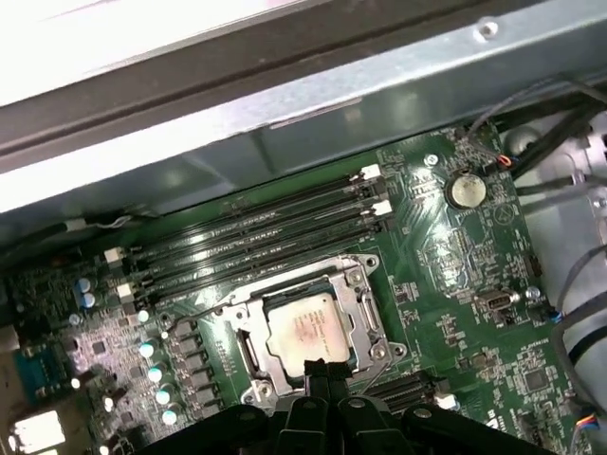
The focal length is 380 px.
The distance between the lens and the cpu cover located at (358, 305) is 216 mm.
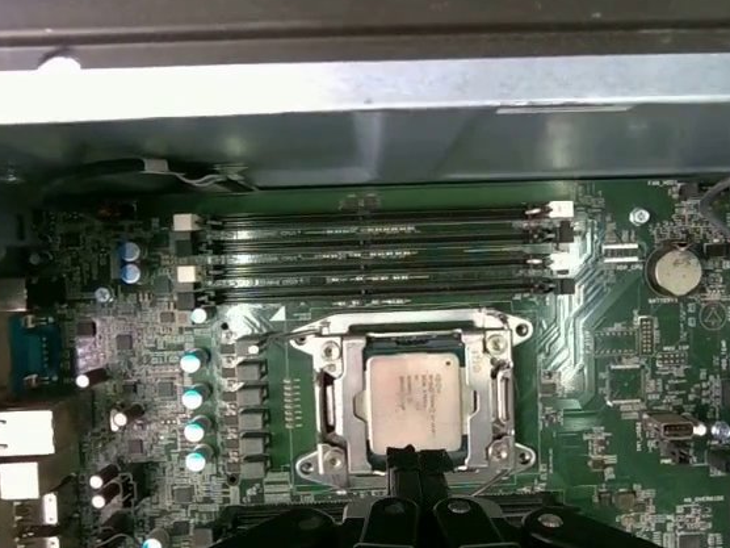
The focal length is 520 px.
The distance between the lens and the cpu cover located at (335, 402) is 216 mm.
